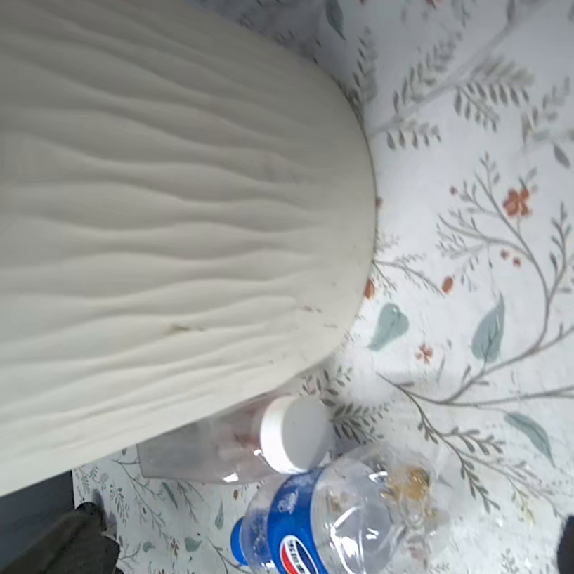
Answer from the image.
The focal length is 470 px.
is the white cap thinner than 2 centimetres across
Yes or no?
no
